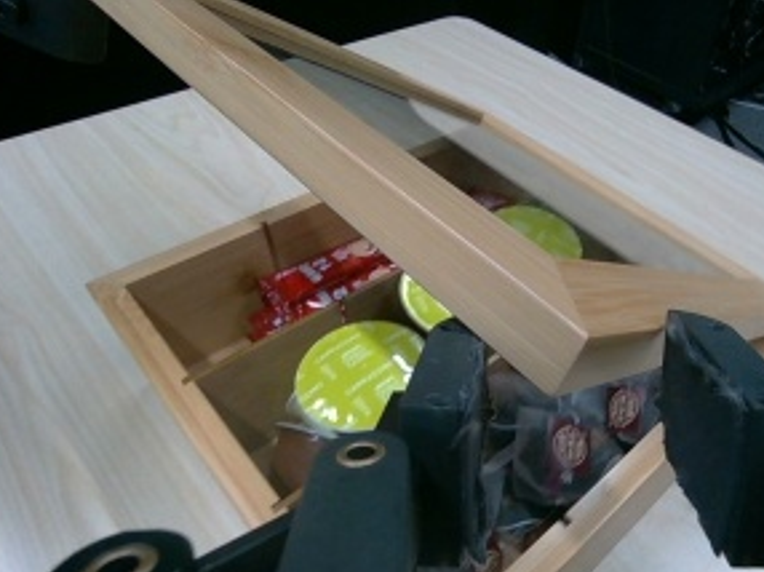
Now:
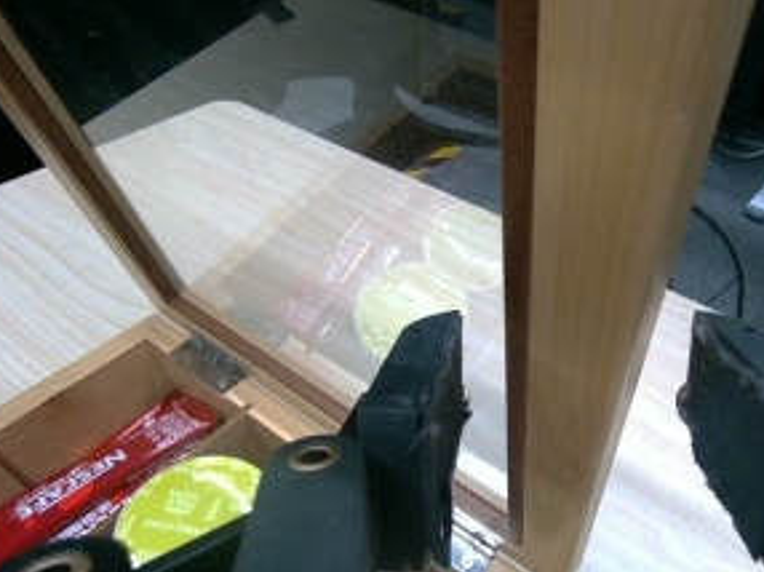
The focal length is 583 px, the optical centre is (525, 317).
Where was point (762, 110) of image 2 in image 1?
out of view
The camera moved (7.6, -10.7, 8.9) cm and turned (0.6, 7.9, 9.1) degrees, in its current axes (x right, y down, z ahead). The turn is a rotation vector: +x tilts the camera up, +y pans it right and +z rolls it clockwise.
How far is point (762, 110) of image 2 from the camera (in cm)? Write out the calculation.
Match in image 1: out of view, so can't triangulate
Estimated depth ~ 188.9 cm
